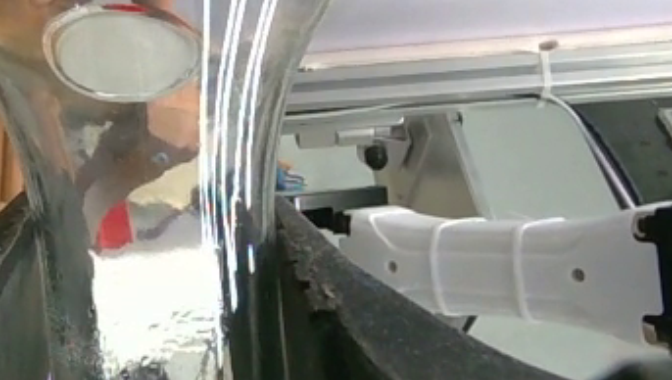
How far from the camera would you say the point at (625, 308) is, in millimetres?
433 mm
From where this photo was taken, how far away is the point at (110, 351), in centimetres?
11.2 cm
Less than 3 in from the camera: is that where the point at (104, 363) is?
No
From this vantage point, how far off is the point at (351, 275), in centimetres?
10.3 cm
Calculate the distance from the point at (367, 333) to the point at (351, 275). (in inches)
0.8 in
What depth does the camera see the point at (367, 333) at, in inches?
3.3 in
